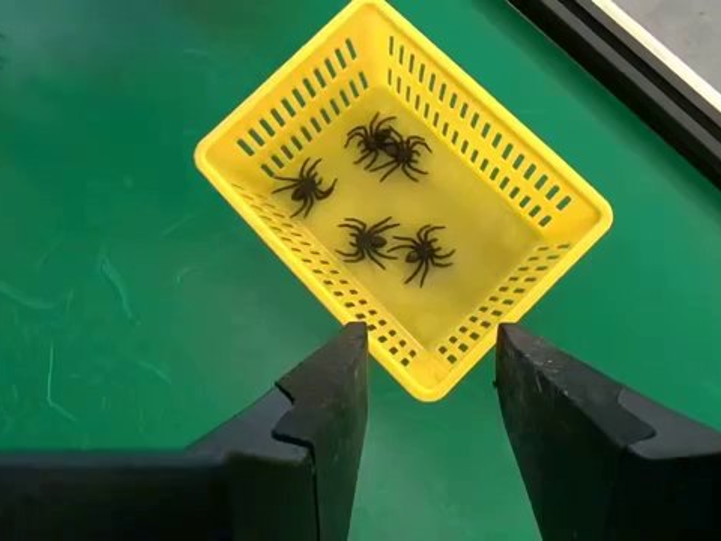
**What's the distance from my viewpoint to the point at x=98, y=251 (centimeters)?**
28.5 centimeters.

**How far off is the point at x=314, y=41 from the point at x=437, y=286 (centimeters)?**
Estimated: 13.1 centimeters.

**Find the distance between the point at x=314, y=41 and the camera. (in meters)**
It's about 0.224 meters away.

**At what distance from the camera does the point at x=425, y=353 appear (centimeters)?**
It's about 24.7 centimeters away.

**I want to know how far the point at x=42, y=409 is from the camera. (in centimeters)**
Roughly 27.7 centimeters from the viewpoint.

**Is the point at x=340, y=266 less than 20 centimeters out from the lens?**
no

